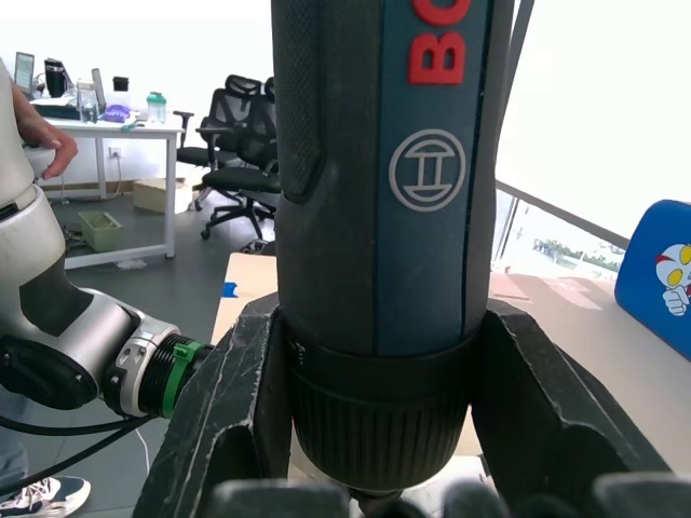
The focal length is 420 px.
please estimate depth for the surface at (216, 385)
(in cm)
6.2 cm
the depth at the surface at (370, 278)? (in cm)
6.4 cm
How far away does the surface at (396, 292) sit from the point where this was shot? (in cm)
6.5 cm
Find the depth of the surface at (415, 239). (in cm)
6.3 cm
